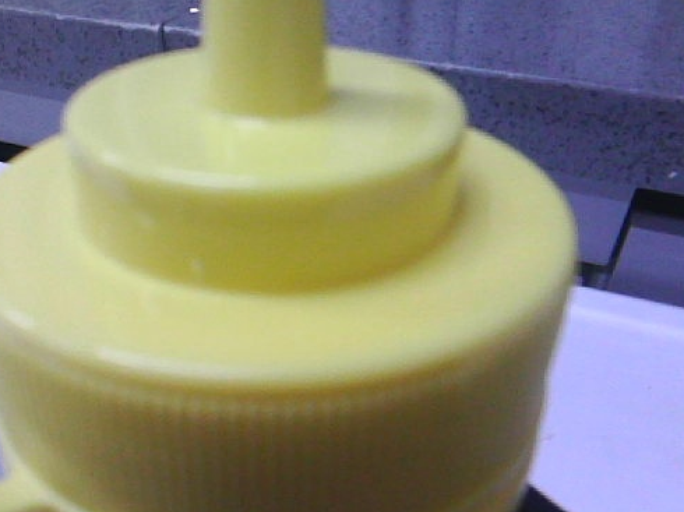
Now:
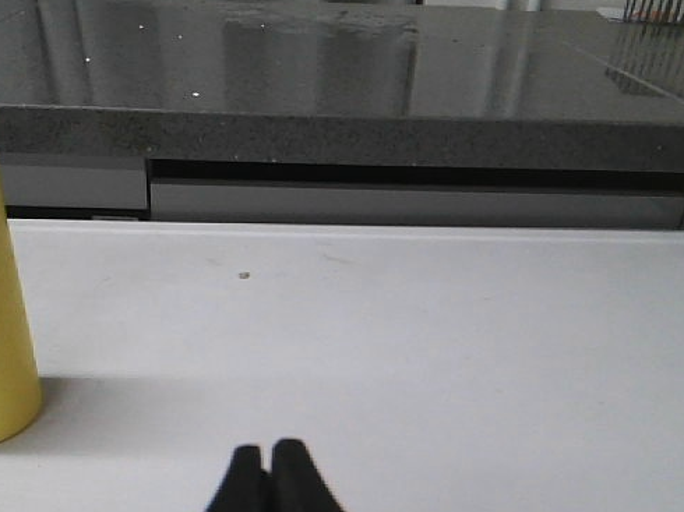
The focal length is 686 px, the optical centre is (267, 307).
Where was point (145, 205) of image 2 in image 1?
[607, 259]
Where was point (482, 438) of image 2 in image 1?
out of view
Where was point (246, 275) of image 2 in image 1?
out of view
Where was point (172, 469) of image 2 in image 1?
out of view
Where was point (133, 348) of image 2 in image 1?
out of view
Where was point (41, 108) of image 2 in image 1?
[481, 74]
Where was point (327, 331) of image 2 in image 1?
out of view
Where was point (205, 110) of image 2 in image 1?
out of view
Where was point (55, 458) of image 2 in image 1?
out of view
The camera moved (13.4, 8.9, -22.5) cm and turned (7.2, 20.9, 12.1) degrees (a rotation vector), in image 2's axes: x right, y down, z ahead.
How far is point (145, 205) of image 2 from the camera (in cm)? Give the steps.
Same point in image 1: (607, 259)
Lens distortion: small
With the camera's turn undone = (607, 259) rotated by (-7.2, -20.9, -12.1) degrees = (326, 308)
Parallax in x = 326 - 145 = 181 px
Pixels from centre = 326 - 267 = 59 px
Depth = (focal length * move right - pixels from centre * move ahead) / parallax = (686 * 13.4 - 59 * (-22.5)) / 181 = (9192.4 - (-1327.5)) / 181 = 10519.9 / 181 = 58.1 cm
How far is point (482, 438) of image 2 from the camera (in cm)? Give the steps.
Same point in image 1: out of view, so can't triangulate
Depth ~ 36.0 cm
